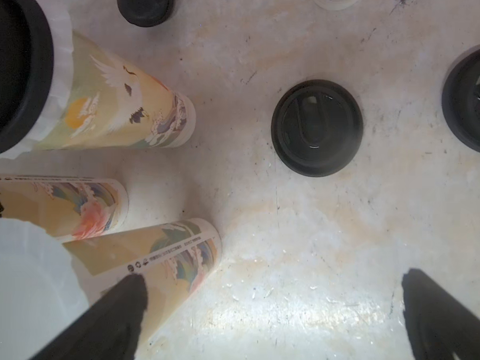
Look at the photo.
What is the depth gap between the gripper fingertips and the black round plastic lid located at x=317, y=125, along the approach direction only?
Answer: It's 17.7 centimeters.
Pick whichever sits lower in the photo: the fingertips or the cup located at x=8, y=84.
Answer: In the photo, the fingertips appear lower than the cup located at x=8, y=84.
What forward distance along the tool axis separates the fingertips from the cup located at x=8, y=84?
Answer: 6.8 centimeters from the fingertips.
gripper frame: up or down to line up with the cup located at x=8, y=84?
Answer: You'd move up.
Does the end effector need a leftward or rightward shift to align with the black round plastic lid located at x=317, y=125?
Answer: Going by the photo, right.
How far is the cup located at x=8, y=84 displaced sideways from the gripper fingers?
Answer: Probably 13.2 centimeters to the left.
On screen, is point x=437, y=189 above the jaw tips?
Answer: Yes.
